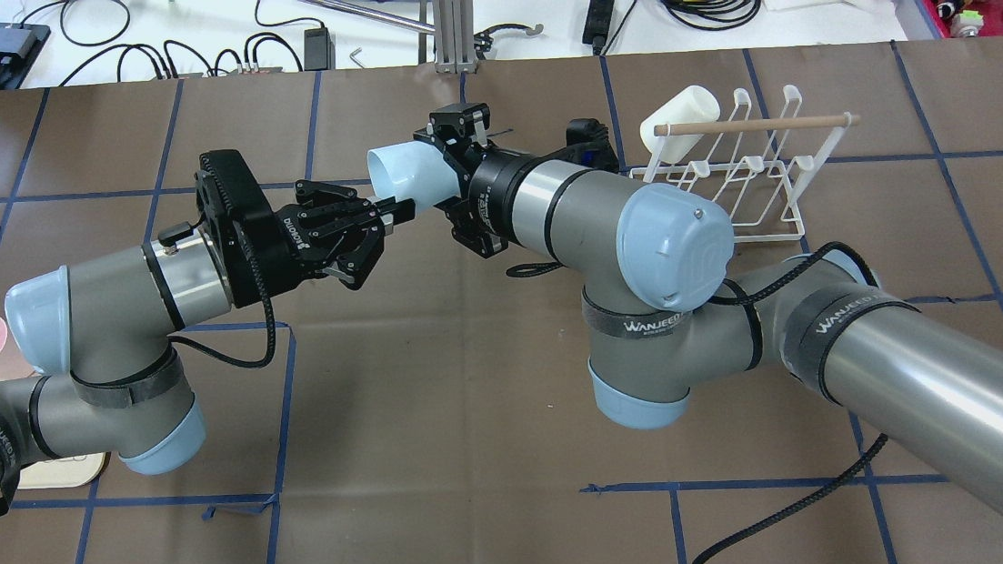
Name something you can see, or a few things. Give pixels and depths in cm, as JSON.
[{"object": "white ikea cup", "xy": [691, 104], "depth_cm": 81.7}, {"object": "black power adapter", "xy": [319, 49], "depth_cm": 120.2}, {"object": "aluminium frame post", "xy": [454, 19], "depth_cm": 97.1}]
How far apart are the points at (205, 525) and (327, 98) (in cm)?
69.2
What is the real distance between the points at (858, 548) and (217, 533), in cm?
76.3
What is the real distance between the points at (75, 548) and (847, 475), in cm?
94.3
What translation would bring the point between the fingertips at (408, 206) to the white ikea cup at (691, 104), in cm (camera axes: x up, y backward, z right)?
17.2, -21.3, 34.9
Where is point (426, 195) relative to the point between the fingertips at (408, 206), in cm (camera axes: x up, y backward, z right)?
1.1, -0.5, 1.6
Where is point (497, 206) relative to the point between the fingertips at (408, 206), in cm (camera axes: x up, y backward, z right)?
-1.9, 9.5, 7.8
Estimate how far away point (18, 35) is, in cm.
124.3
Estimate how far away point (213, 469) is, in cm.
81.5
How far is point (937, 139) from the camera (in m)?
0.967
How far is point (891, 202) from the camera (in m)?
0.925
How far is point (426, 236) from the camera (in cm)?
94.4
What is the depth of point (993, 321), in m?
0.842
